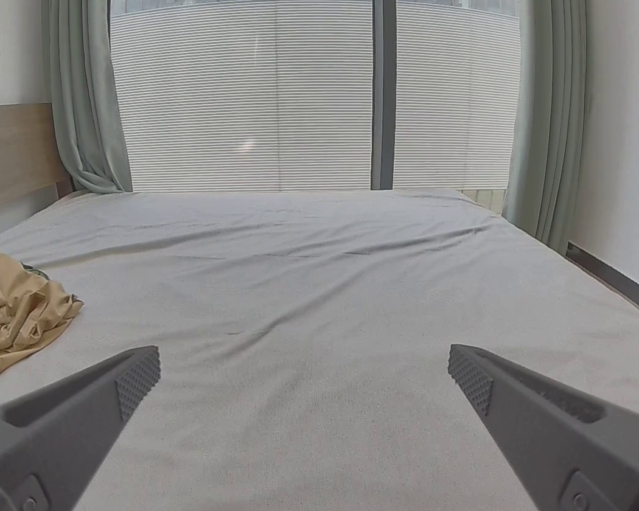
**Question:** What's the depth of the surface at (x=513, y=11) in this frame? [centimeters] Just the number.
**Answer:** 112.1

**Question:** Is the surface at (x=159, y=62) nearer than 90cm to the camera or not? (Y/N)
**Answer:** N

**Question:** Can you estimate how far the surface at (x=159, y=62) is from the surface at (x=75, y=266)? [centimeters] Just the number.
**Answer:** 110.9

**Question:** Can you tell me which is farther away, the surface at (x=392, y=347) or the surface at (x=587, y=81)?
**Answer:** surface at (x=587, y=81)

**Question:** What's the as-the-crow-flies distance from the surface at (x=513, y=11) to the surface at (x=587, y=81)? [centimeters] Just the number.
**Answer:** 51.8

**Question:** Tell me the distance from the camera to the surface at (x=75, y=266). [centimeters] Just the number.
**Answer:** 72.5

**Question:** Is the surface at (x=159, y=403) at less than 62cm from the camera? (Y/N)
**Answer:** Y

**Question:** What's the 3D distance the surface at (x=392, y=347) to the surface at (x=159, y=403)? [centimeters] Just the number.
**Answer:** 37.0

